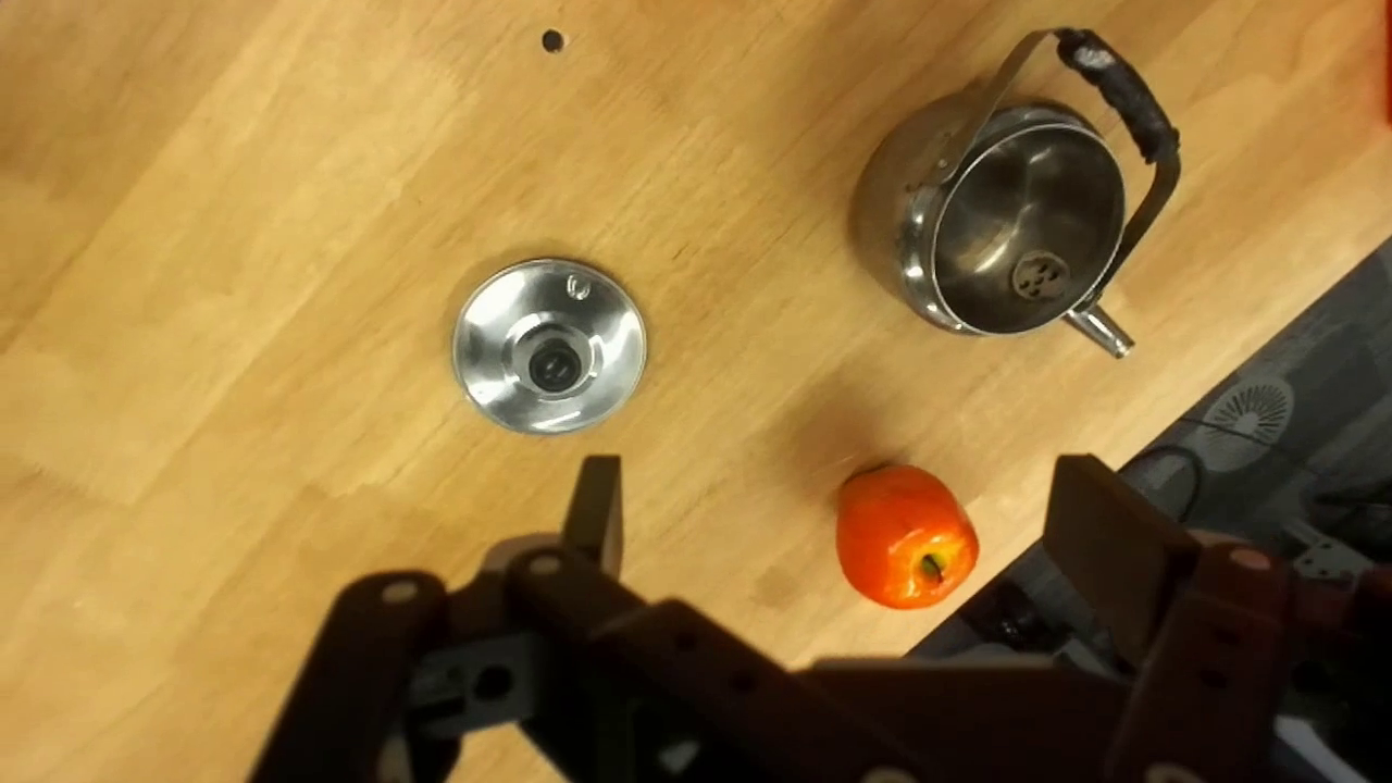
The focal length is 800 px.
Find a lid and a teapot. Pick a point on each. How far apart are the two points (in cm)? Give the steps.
Lid: at (511, 287), depth ≈ 37.6 cm
Teapot: at (914, 233), depth ≈ 35.4 cm
Offset across the image ≈ 18.5 cm
Depth offset = 37.6 − 35.4 = 2.2 cm
Distance = √(offset across the image² + depth offset²) = √(18.5² + 2.2²) = 18.6 cm
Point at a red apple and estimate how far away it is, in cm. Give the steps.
Position in the image: (903, 538)
Edges: (882, 466), (926, 607)
Span in the image = √((926 − 882)² + (607 − 466)²) = 148 px
Actual span ≈ 8.0 cm
Distance = focal length × actual span / span in the image = 800 × 8.0 / 148 = 43.2 cm
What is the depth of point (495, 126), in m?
0.35
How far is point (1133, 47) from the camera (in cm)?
40.7
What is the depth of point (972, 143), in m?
0.33
